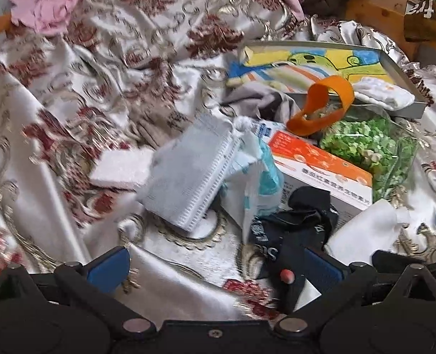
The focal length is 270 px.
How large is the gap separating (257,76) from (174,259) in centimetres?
37.1

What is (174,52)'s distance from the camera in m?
0.551

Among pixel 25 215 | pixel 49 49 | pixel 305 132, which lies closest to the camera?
pixel 25 215

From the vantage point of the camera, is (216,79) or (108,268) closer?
(108,268)

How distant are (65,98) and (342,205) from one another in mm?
365

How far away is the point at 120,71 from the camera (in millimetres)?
505

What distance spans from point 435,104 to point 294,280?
1.613 feet

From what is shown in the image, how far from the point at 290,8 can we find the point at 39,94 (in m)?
0.785

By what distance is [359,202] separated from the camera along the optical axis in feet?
0.766

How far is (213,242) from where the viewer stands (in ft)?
0.706

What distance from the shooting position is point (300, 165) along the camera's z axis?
25.9cm

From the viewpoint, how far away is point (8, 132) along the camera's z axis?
22.5 centimetres

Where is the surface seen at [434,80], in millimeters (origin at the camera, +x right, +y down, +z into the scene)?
(462, -210, 401)

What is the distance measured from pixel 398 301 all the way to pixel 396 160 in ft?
0.929

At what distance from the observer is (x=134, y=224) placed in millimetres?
206

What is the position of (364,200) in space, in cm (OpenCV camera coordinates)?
(14.6, 2.3, 23.7)

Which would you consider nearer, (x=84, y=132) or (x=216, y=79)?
(x=84, y=132)

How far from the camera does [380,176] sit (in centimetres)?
27.1

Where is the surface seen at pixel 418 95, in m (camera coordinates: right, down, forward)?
(0.373, -0.154, 0.377)

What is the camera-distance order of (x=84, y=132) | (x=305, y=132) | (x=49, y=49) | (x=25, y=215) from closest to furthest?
(x=25, y=215), (x=84, y=132), (x=305, y=132), (x=49, y=49)

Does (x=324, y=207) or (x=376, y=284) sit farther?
(x=324, y=207)

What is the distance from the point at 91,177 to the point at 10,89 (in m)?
0.197

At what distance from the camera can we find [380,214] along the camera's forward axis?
214 millimetres
